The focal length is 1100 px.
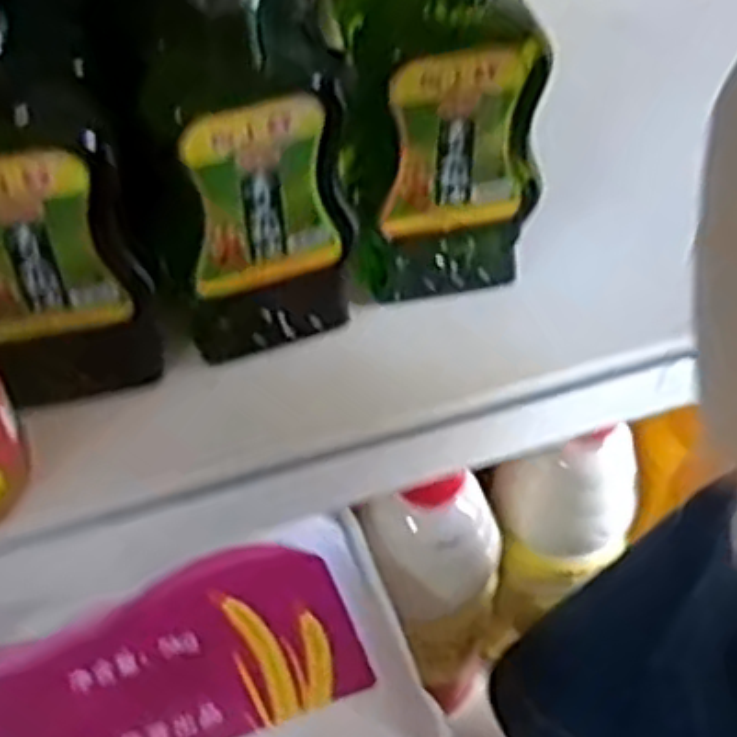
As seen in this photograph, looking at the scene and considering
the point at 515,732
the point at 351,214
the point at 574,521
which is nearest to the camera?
the point at 351,214

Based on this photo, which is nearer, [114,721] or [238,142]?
[238,142]

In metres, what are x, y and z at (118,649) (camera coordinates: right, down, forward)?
(-0.120, 0.136, 0.532)

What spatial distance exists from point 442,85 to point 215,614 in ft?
0.895

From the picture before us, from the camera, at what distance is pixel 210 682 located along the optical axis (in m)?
0.522

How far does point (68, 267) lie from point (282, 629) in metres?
0.207

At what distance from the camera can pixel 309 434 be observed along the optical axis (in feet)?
1.662

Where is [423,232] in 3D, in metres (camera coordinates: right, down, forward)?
(0.025, -0.061, 0.502)

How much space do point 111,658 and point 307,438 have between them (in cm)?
14.6

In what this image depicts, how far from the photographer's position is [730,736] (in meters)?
0.530

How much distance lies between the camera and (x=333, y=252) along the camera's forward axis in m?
0.485

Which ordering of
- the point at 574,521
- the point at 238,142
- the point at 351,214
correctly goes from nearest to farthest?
the point at 238,142
the point at 351,214
the point at 574,521

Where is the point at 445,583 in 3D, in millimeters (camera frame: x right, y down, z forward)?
(45, 125, 631)

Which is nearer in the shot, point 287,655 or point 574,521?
point 287,655

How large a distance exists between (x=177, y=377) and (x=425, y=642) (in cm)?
27.0

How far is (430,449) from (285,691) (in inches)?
5.36

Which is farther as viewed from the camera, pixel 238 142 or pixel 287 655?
pixel 287 655

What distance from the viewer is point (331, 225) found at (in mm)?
474

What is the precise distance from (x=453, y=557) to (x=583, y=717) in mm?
162

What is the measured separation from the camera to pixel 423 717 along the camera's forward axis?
1.775 ft

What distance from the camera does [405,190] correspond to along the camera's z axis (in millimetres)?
489

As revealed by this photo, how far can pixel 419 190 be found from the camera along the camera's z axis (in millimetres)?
488

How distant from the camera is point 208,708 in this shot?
0.517 m
